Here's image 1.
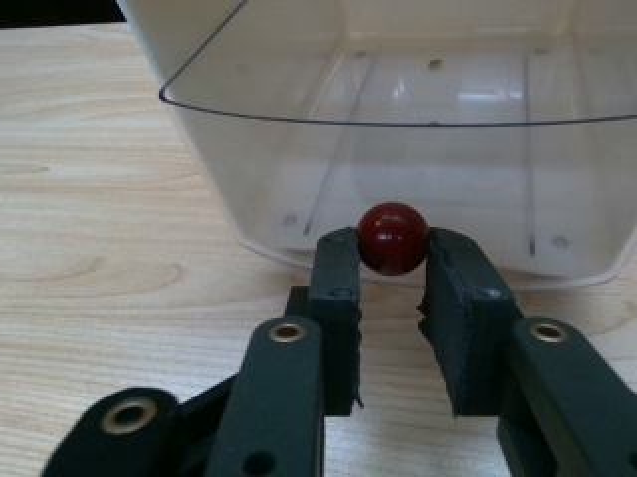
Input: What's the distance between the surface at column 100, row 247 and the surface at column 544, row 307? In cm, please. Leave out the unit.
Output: 18.9
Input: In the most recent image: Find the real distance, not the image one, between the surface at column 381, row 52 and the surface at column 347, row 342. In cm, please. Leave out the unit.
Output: 25.3
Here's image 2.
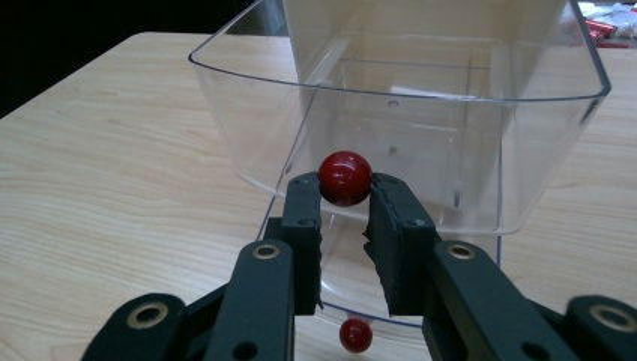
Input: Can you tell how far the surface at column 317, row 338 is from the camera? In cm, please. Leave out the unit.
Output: 20.1
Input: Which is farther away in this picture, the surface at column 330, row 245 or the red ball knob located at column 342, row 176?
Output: surface at column 330, row 245
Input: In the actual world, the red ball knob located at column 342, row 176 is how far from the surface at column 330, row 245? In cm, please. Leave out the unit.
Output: 15.2
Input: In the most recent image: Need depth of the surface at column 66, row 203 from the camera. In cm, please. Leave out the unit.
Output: 30.8
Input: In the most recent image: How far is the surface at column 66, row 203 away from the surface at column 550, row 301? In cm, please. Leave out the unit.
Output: 40.1
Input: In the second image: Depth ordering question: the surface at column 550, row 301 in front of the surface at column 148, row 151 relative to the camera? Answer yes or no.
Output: Yes
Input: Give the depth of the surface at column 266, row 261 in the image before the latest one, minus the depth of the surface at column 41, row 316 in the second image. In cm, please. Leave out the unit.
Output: -4.9
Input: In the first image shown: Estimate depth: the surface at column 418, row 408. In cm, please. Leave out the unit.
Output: 12.9
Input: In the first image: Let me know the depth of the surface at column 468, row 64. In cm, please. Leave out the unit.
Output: 25.5
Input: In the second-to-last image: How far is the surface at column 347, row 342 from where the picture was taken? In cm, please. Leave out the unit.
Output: 7.5
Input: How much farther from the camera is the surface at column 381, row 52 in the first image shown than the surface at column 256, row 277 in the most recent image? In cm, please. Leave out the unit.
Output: 22.0
